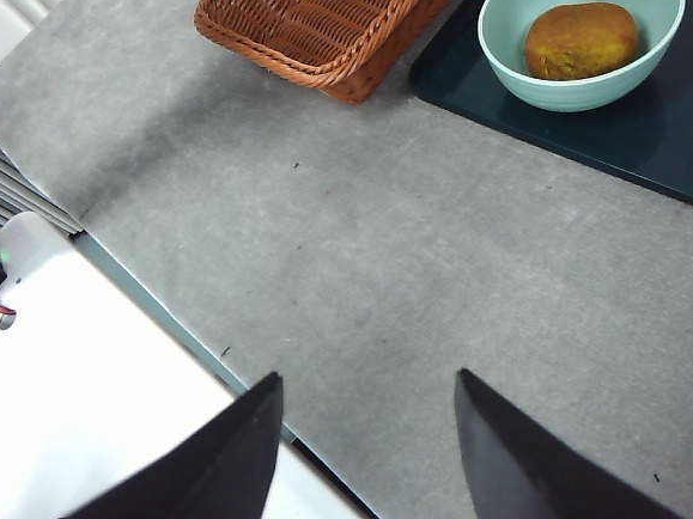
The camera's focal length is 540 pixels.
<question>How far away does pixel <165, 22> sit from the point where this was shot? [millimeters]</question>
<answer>601</answer>
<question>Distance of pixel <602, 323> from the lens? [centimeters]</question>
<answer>30.4</answer>
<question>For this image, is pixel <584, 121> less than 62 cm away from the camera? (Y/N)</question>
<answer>Y</answer>
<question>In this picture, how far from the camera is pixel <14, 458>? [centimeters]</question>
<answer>41.5</answer>
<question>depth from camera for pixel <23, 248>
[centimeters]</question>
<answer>51.9</answer>
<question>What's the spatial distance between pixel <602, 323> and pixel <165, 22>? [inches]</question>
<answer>21.4</answer>
